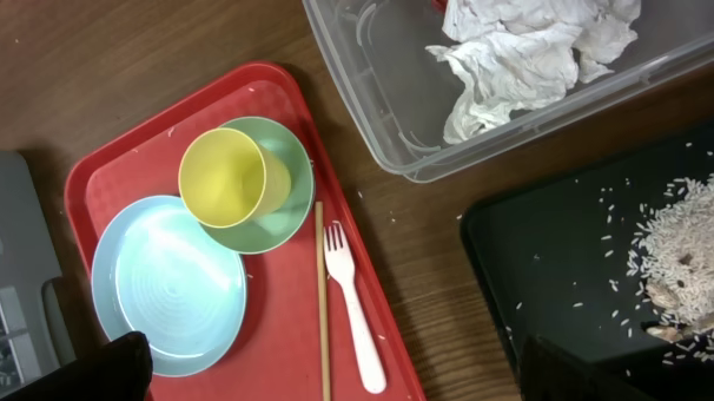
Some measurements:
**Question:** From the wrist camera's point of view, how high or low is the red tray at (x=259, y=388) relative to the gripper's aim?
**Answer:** 25.0 cm down

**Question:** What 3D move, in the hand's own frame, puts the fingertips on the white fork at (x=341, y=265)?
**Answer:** 0.6 cm right, 12.1 cm down, 22.8 cm forward

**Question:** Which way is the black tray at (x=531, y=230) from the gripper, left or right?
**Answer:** right

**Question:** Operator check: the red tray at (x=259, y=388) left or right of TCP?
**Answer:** left

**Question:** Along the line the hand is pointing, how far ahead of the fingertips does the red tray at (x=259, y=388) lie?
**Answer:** approx. 20.3 cm

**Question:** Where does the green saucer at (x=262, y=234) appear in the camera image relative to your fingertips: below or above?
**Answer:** above

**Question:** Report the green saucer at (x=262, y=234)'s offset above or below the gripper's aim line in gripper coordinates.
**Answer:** 8.9 cm down

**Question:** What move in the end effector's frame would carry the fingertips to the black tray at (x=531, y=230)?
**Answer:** 16.6 cm right, 7.7 cm down, 21.5 cm forward

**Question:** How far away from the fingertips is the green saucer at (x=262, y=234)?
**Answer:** approx. 25.5 cm

